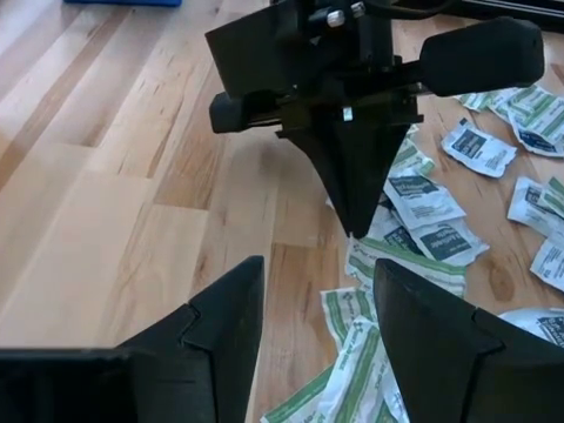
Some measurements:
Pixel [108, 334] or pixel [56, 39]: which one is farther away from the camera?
It would be pixel [56, 39].
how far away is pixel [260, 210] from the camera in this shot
Estimated at 262 mm.
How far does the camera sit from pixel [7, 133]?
I'd estimate 280 mm.
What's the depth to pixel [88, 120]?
The camera is 299 mm from pixel [88, 120].
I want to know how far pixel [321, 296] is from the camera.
Depth: 226 mm.
